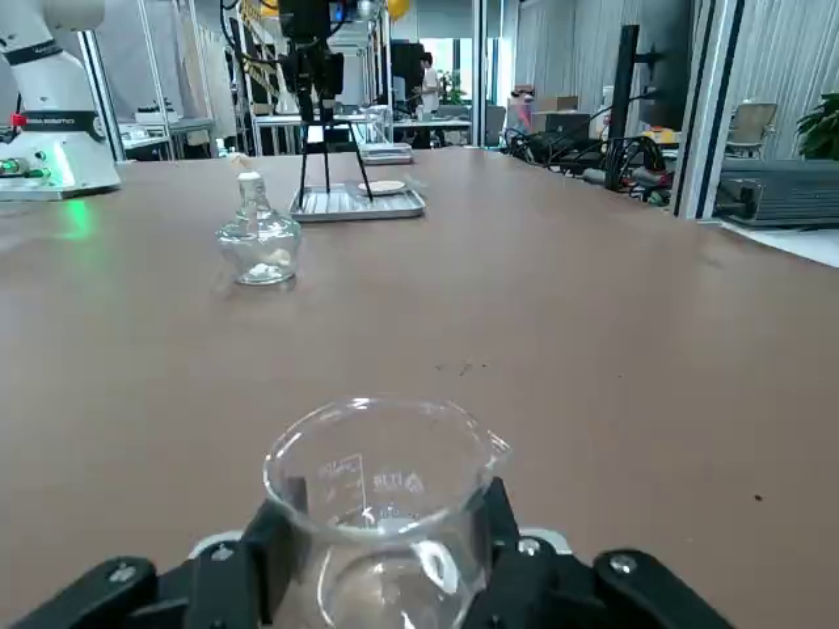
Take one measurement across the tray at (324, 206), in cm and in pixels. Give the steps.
True span: about 20.3 cm
Edges: (290, 204), (421, 199)
Apparent span = sqrt((421 - 290)^2 + (204 - 199)^2) = 131 px
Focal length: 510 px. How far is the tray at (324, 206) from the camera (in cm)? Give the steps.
Depth = focal length * true span / apparent span = 510 * 20.3 / 131 = 79.0 cm
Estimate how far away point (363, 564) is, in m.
0.13
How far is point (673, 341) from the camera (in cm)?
34.8
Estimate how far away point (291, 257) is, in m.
0.48
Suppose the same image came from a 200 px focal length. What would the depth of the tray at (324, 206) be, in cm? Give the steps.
Depth = focal length * true span / apparent span = 200 * 20.3 / 131 = 31.0 cm
